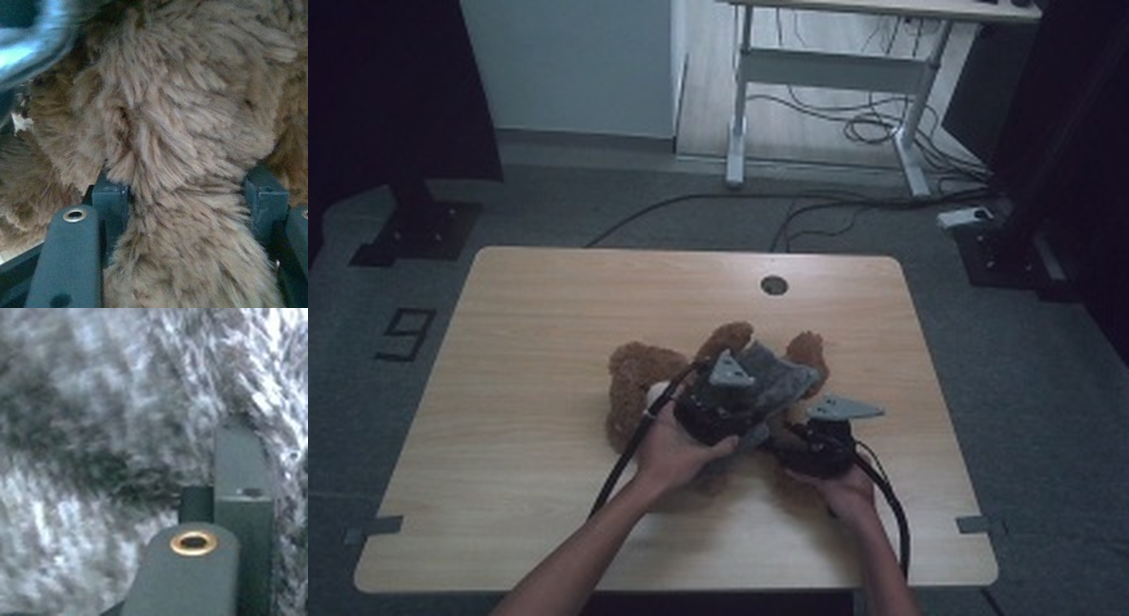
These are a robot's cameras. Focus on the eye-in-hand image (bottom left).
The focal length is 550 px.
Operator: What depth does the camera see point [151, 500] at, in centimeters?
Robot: 13.0 centimeters
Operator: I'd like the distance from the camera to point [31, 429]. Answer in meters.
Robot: 0.130 meters
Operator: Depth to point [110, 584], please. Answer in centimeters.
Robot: 11.9 centimeters
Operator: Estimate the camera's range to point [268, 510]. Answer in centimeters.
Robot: 8.2 centimeters
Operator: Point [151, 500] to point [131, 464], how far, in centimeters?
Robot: 1.0 centimeters
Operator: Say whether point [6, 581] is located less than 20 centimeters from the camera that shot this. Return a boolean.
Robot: true
